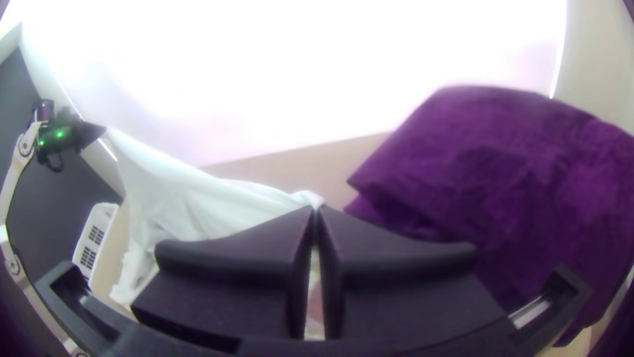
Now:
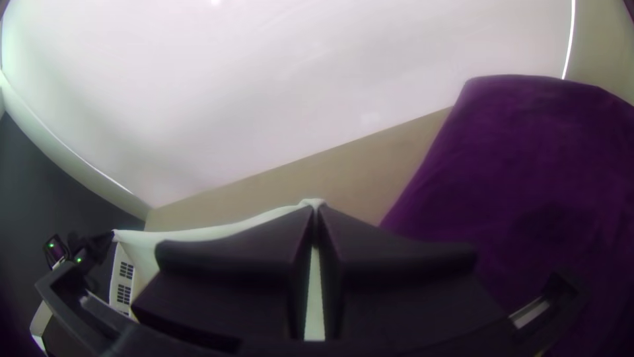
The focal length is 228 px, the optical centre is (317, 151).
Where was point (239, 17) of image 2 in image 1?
[270, 18]
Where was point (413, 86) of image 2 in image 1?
[402, 108]
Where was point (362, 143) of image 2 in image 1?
[351, 141]
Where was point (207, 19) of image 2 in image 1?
[243, 13]
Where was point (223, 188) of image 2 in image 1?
[218, 165]
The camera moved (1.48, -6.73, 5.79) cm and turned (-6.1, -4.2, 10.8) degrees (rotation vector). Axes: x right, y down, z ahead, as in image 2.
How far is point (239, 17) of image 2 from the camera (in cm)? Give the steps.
Same point in image 1: (270, 18)
Lens distortion: too large to triangulate
Depth by eye ≈ 34.9 cm
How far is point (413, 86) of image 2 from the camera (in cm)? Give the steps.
Same point in image 1: (402, 108)
Lens distortion: too large to triangulate
Depth by eye ≈ 45.0 cm
